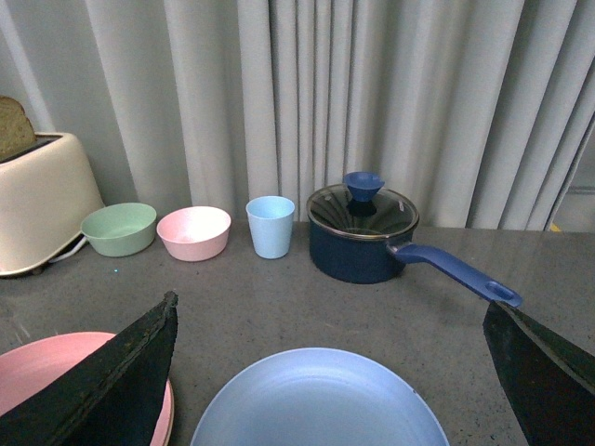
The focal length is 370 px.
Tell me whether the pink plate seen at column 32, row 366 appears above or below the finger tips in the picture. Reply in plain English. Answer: The pink plate seen at column 32, row 366 appears below the finger tips in the picture.
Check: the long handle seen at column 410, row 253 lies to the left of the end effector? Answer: No.
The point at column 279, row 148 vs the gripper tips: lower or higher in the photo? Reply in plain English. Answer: In the photo, the point at column 279, row 148 appears higher than the gripper tips.
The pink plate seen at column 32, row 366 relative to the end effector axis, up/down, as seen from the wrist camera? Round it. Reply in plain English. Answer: That's 10in down, gripper frame.
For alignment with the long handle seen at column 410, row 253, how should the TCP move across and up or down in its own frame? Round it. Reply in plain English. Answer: Go 5in to the right and 8in down.
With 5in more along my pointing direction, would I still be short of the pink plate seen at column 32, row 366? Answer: Yes.
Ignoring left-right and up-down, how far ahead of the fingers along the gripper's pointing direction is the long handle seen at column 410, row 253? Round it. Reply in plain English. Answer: I'd say 12in.
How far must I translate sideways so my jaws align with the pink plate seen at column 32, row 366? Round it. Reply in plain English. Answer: Around 11in to the left.
